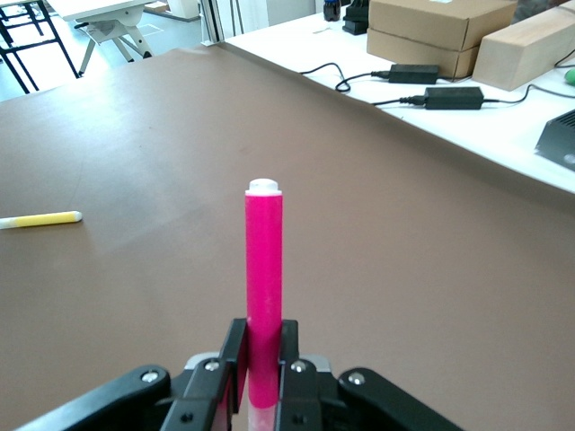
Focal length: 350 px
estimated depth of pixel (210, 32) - 111.6 cm
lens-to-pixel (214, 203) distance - 53.5 cm
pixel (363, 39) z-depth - 103.2 cm
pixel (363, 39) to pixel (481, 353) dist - 96.1 cm
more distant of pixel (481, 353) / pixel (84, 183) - Pixel (84, 183)
